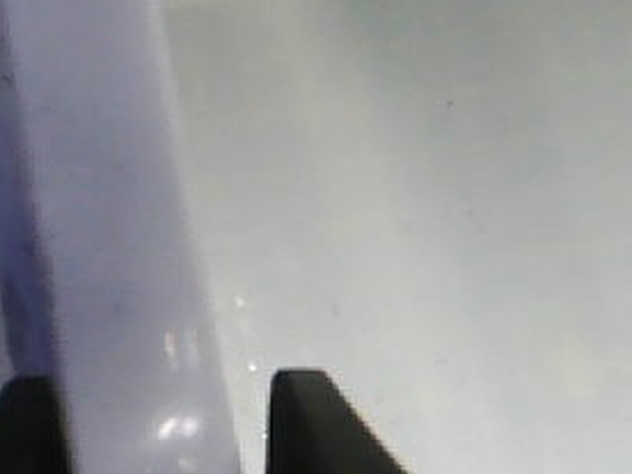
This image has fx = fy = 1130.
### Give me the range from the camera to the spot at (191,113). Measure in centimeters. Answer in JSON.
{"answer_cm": 34.0}

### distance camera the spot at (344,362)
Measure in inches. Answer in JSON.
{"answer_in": 13.2}

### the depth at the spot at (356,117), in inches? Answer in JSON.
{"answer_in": 13.9}

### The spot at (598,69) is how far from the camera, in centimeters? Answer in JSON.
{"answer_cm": 39.0}

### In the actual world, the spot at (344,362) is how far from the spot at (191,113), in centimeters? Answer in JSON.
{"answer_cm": 8.7}

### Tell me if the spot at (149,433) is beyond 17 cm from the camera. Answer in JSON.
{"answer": false}

